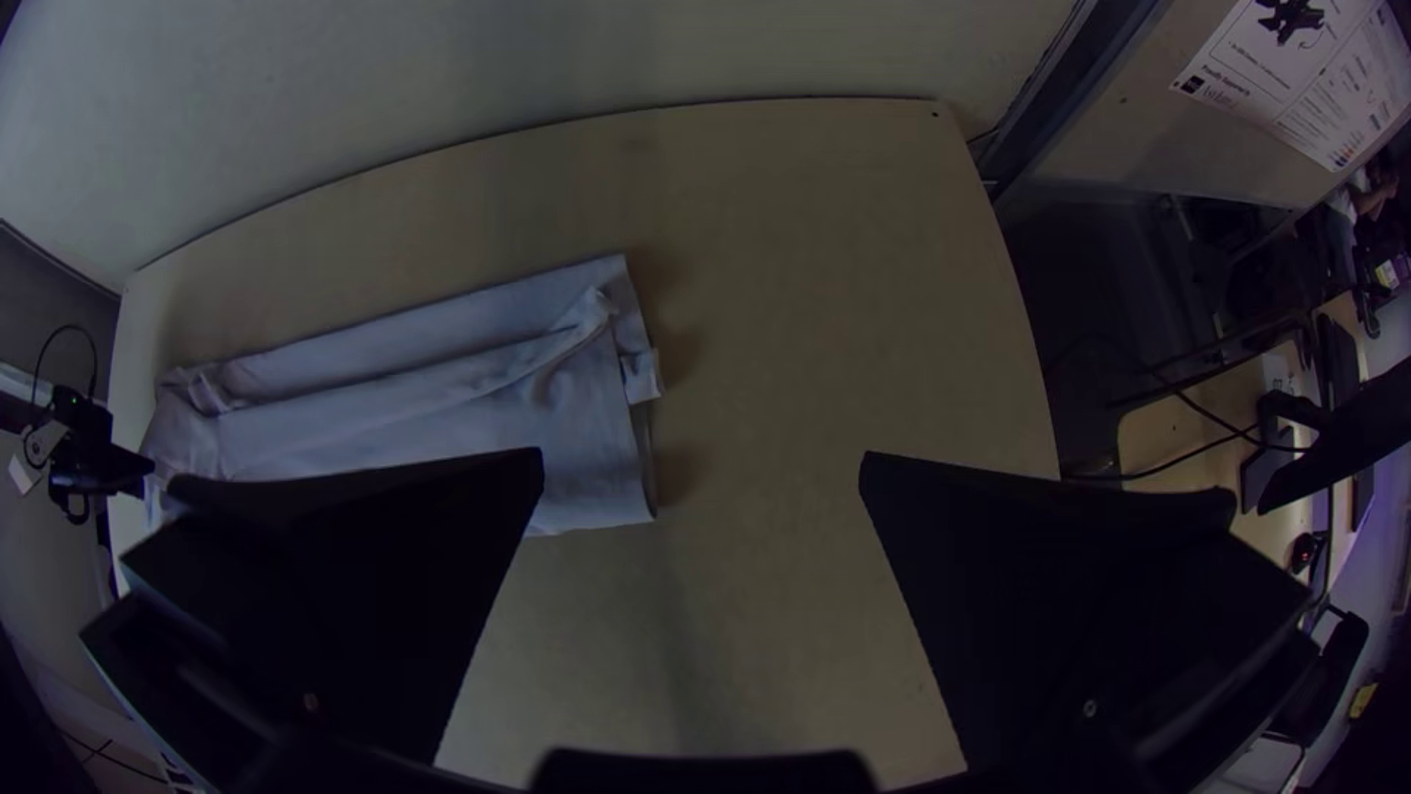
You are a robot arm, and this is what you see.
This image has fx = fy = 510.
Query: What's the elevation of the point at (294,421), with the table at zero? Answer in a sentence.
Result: The point at (294,421) is 1.5 centimeters above the table.
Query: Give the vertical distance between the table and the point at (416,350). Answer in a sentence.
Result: The point at (416,350) is 0.0 centimeters above the table.
